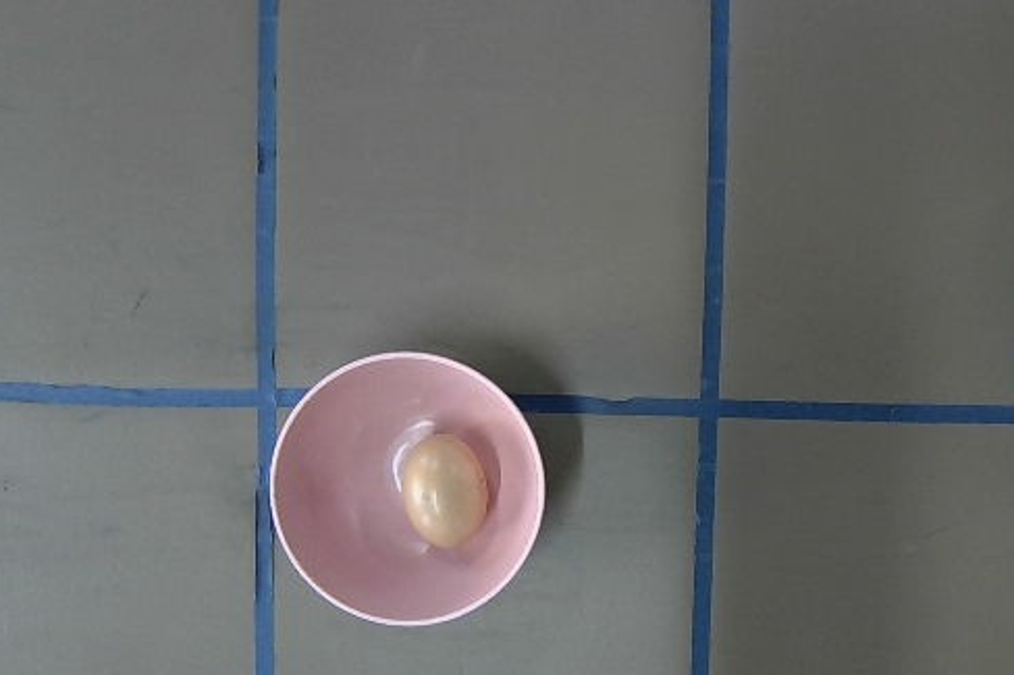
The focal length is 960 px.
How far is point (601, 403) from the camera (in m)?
0.518
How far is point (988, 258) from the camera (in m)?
0.509
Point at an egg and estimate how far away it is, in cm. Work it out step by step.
Pixel: (445, 487)
Endpoints: (445, 433), (445, 549)
Size in the image = 549 - 433 = 116 px
True size ≈ 6.1 cm
Depth = focal length · true size / size in the image = 960 · 6.1 / 116 = 50.5 cm
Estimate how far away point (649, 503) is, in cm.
52.1
